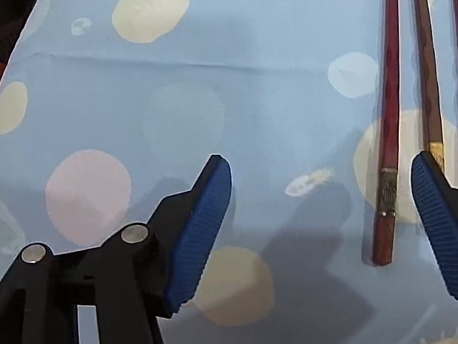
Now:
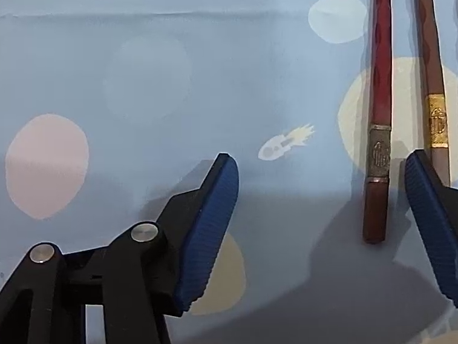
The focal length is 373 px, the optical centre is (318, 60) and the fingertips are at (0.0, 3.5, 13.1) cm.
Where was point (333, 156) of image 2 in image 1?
[349, 194]
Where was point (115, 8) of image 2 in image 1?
[151, 56]
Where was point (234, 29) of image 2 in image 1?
[263, 83]
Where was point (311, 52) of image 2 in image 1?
[330, 106]
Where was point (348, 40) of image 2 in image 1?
[362, 94]
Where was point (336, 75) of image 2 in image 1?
[351, 125]
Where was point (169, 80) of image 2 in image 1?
[205, 126]
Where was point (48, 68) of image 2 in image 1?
[88, 107]
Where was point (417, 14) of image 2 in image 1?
[421, 70]
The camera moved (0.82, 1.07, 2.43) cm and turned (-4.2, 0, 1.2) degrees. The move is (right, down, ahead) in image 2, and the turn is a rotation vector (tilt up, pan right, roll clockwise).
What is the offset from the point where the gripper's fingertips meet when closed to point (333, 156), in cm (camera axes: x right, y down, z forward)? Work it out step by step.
Same point in image 1: (349, 194)
Lens distortion: small
With the camera's turn undone = (349, 194) rotated by (4.2, 0, -1.2) degrees = (351, 163)
Shift in x = 351 − 333 = 18 px
Pixels from centre = 351 − 318 = 33 px
Depth = (focal length × move right − pixels from centre × move ahead) ÷ shift = (373 × 0.82 − 33 × 2.43) ÷ 18 = (305.86 − 80.19) ÷ 18 = 225.67 ÷ 18 = 12.5 cm
Right of the camera = (x − centre x) × depth ÷ focal length = (333 − 318) × 12.5 ÷ 373 = 0.5 cm
Down from the camera = (y − centre y) × depth ÷ focal length = (156 − 60) × 12.5 ÷ 373 = 3.2 cm
From the fingertips = (right, down, depth) − fingertips = (0.5, 3.2, 12.5) − (0.0, 3.5, 13.1) = (0.5, -0.3, -0.6) cm
Is that point where the fingertips would close? yes
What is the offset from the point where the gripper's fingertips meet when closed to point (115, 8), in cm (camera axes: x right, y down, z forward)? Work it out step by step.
Same point in image 1: (151, 56)
Lens distortion: too large to triangulate
Depth by eye ≈ 15.4 cm
Right of the camera ≈ -9.5 cm
Down from the camera ≈ -2.4 cm
From the fingertips = (right, down, depth) − fingertips = (-9.5, -2.4, 15.4) − (0.0, 3.5, 13.1) = (-9.5, -5.9, 2.3) cm
Is that point where the fingertips would close? no
